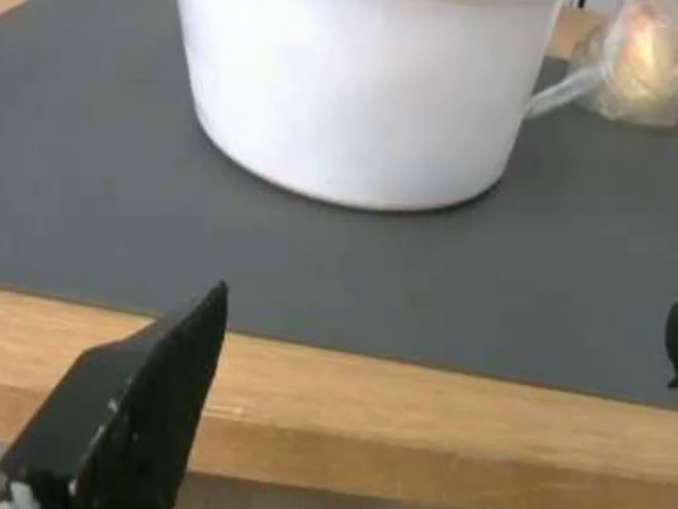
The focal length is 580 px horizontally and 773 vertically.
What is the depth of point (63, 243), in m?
0.237
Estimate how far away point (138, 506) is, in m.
0.090
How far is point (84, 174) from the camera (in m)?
0.274
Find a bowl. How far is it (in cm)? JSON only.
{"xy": [366, 46], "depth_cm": 24.3}
